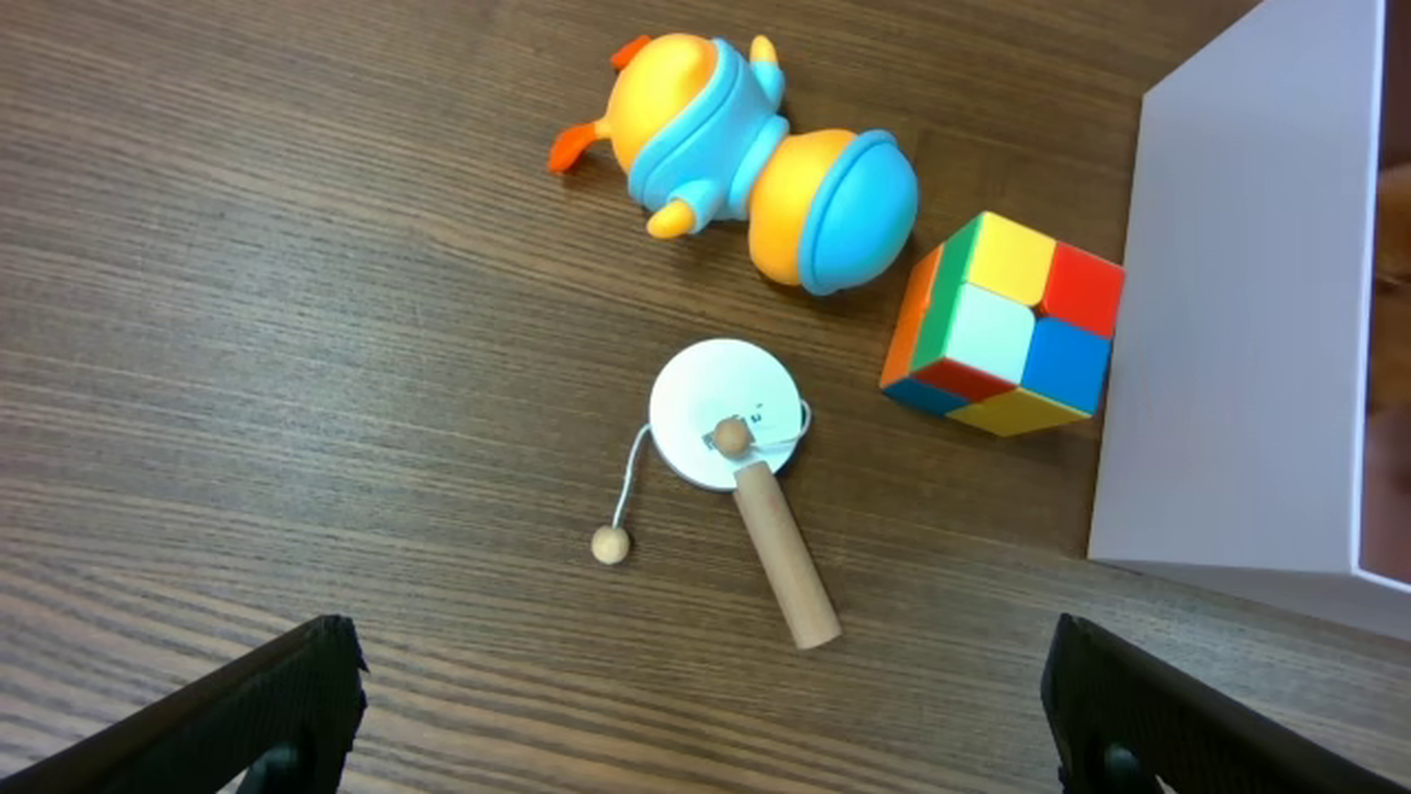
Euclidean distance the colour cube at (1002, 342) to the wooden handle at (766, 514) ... 3.4 inches.
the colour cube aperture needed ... 2.6 inches.
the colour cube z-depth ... 8.2 inches.
